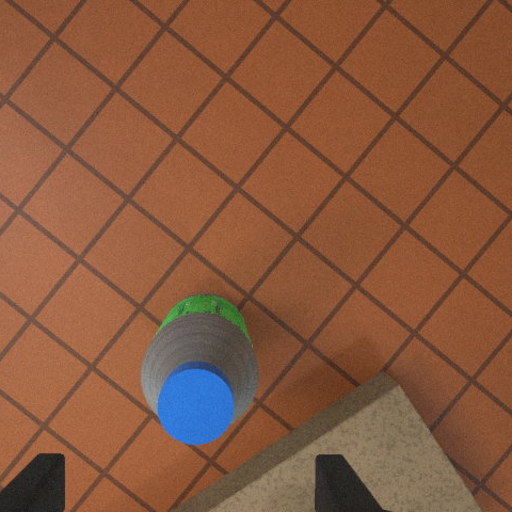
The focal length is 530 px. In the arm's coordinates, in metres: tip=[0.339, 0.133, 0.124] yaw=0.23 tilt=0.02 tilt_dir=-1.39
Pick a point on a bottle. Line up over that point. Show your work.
Bottle: pixel (201, 369)
Where the gripper would land: (199, 402)
Offset right in the picture: about 0.000 m
Offset up in the picture: about 0.012 m
Picture right, in the arm's axes = (cos(yaw), sin(yaw)) = (cos(0.23), sin(0.23)) = (0.974, 0.228)
Picture up, in the arm's axes = (-sin(yaw), cos(yaw)) = (-0.228, 0.974)
Move = offset right * picture right + offset up * picture up = 0.000 * (0.974, 0.228) + 0.012 * (-0.228, 0.974) = (-0.003, 0.012) m
Target = tip + move = (0.339, 0.133) + (-0.003, 0.012) = (0.336, 0.145) m
Length of the move = sqrt((-0.003)^2 + 0.012^2) = 0.012 m
Lined up to begin with (within 0.02 m)? 0.012 < 0.02, so yes
